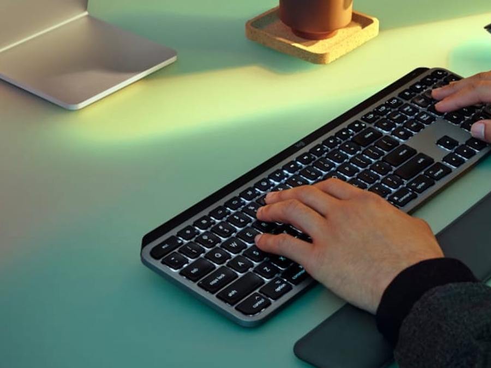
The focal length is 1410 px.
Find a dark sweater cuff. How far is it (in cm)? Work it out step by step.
Position in the image: (415, 290)
Opposite edges: (377, 322), (457, 259)
Apparent span = sqrt((457 - 377)**2 + (322 - 259)**2) = 102 px
Actual span ~ 7.7 cm
Depth = focal length * actual span / apparent span = 1410 * 7.7 / 102 = 106.4 cm
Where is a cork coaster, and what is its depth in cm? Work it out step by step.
Position in the image: (311, 48)
Opposite edges: (245, 34), (372, 38)
Apparent span = sqrt((372 - 245)**2 + (38 - 34)**2) = 127 px
Actual span ~ 12.7 cm
Depth = focal length * actual span / apparent span = 1410 * 12.7 / 127 = 141.0 cm
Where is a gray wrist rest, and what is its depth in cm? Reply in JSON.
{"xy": [468, 247], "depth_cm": 114.7}
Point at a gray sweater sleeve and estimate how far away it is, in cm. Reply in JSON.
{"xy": [473, 333], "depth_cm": 103.5}
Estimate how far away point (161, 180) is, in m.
1.22
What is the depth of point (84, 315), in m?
1.09
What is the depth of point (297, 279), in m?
1.10
